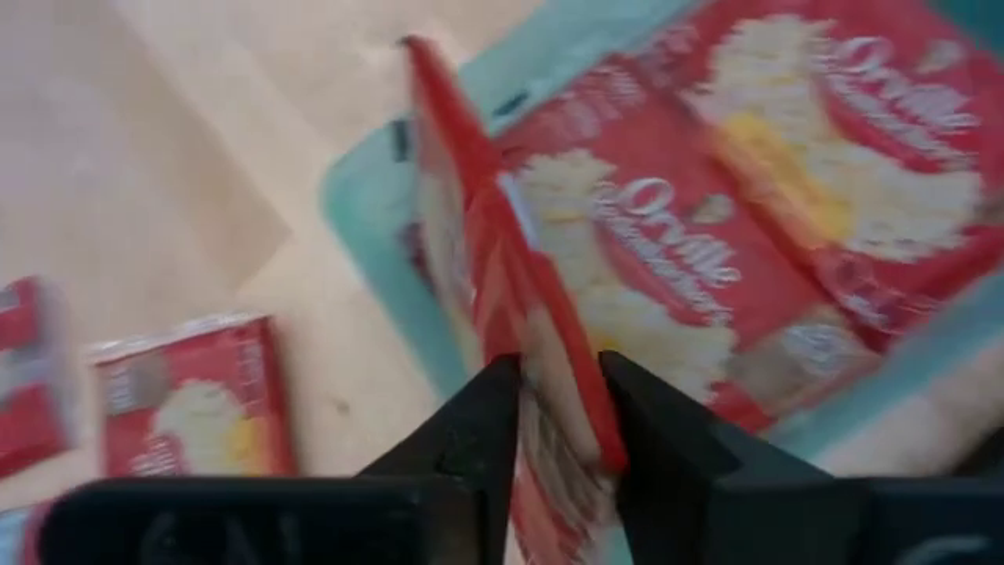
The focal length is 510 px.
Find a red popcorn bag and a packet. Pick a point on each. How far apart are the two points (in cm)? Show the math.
Red popcorn bag: pixel (36, 386), depth ~ 28.0 cm
Packet: pixel (193, 391), depth ~ 25.8 cm
Difference across the image ~ 10.1 cm
Depth difference = 28.0 - 25.8 = 2.2 cm
Straight-line distance = sqrt(difference across the image**2 + depth difference**2) = sqrt(10.1**2 + 2.2**2) = 10.3 cm
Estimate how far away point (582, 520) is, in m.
0.099
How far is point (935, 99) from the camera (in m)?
0.178
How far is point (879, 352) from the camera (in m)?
0.168
